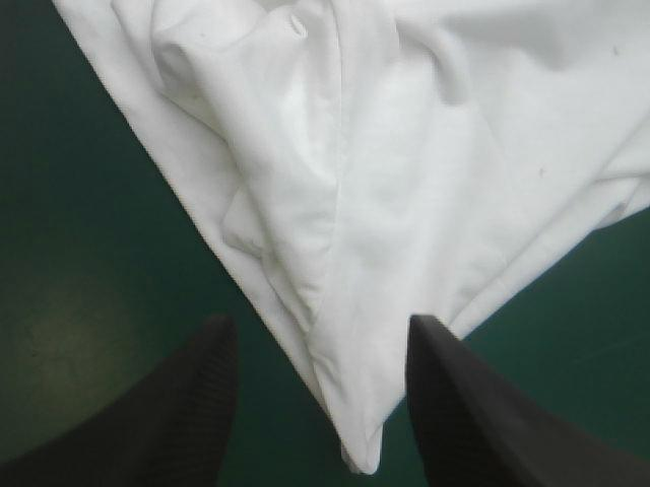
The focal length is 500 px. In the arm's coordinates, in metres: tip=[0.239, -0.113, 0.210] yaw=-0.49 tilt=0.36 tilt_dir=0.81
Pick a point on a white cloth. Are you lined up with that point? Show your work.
White cloth: pixel (382, 161)
Going straight down, the gripper lands at: (298, 283)
Offset right in the image ≈ 0.044 m
Offset up in the image ≈ 0.058 m
Image right, in the arm's axes = (cos(yaw), sin(yaw)) = (cos(-0.49), sin(-0.49)) = (0.882, -0.471)
Image up, in the arm's axes = (-sin(yaw), cos(yaw)) = (0.471, 0.882)
Move = offset right × image right + offset up × image up = 0.044 × (0.882, -0.471) + 0.058 × (0.471, 0.882) = (0.066, 0.030) m
New position = tip + move = (0.239, -0.113) + (0.066, 0.030) = (0.305, -0.083) m
Distance to move = √(0.066² + 0.030²) = 0.072 m
Lined up (within 0.02 m)? 0.072 ≥ 0.02, so no
